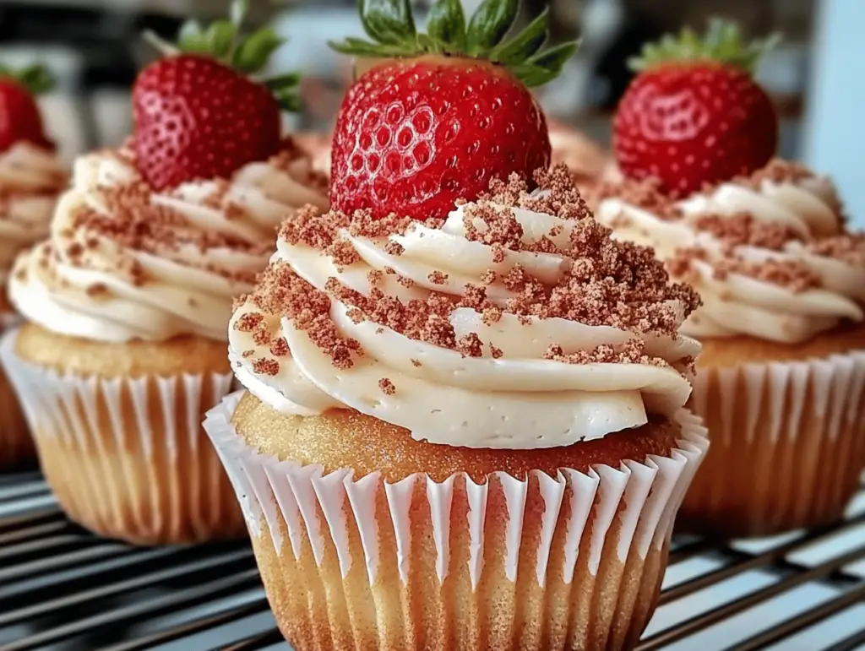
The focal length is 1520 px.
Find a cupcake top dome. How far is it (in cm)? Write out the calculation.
Pixel: (468, 320)
Opposite edges: (232, 317), (696, 344)
Apparent size = √((696 − 232)² + (344 − 317)²) = 465 px
Physical size ≈ 6.5 cm
Depth = focal length × physical size / apparent size = 1520 × 6.5 / 465 = 21.2 cm
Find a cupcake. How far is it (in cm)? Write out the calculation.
Pixel: (459, 387)
Opposite edges: (438, 18), (475, 646)
Apparent size = √((475 − 438)² + (646 − 18)²) = 629 px
Physical size ≈ 8.9 cm
Depth = focal length × physical size / apparent size = 1520 × 8.9 / 629 = 21.5 cm
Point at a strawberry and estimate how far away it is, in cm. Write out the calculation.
Pixel: (694, 112)
Opposite edges: (639, 178), (770, 38)
Apparent size = √((770 − 639)² + (178 − 38)²) = 192 px
Physical size ≈ 3.8 cm
Depth = focal length × physical size / apparent size = 1520 × 3.8 / 192 = 30.1 cm
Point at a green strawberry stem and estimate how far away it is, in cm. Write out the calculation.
Pixel: (706, 47)
Opposite edges: (628, 62), (780, 39)
Apparent size = √((780 − 628)² + (62 − 39)²) = 154 px
Physical size ≈ 3.1 cm
Depth = focal length × physical size / apparent size = 1520 × 3.1 / 154 = 30.6 cm
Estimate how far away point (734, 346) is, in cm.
28.0
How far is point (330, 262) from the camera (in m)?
0.219
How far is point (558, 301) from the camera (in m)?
0.212
